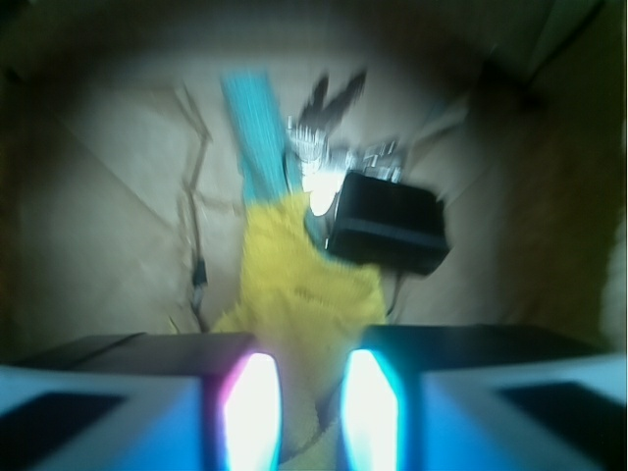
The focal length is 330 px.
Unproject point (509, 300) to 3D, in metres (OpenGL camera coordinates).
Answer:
(0.111, -0.032, -0.165)

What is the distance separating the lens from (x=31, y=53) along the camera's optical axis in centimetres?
13.2

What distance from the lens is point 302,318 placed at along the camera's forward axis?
0.431ft

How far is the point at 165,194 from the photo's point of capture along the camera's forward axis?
15.4cm

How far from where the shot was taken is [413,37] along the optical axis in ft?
0.510

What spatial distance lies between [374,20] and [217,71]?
8.1cm

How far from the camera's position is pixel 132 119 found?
0.496ft

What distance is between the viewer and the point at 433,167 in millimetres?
163

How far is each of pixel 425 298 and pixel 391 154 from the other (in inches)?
2.98

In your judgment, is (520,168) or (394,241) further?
(520,168)

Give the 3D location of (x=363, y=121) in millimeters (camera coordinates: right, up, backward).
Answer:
(32, 59, -160)

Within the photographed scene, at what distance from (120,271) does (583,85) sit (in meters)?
0.200

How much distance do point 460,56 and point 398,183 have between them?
0.080 metres

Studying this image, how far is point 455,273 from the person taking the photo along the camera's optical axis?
16.6 cm

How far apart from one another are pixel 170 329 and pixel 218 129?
0.328 ft

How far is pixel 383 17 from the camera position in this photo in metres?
0.151

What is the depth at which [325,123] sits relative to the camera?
6.23 inches

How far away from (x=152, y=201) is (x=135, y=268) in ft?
0.109

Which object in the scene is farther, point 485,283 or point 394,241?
point 485,283

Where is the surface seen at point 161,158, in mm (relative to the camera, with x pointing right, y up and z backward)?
(-66, 39, -153)
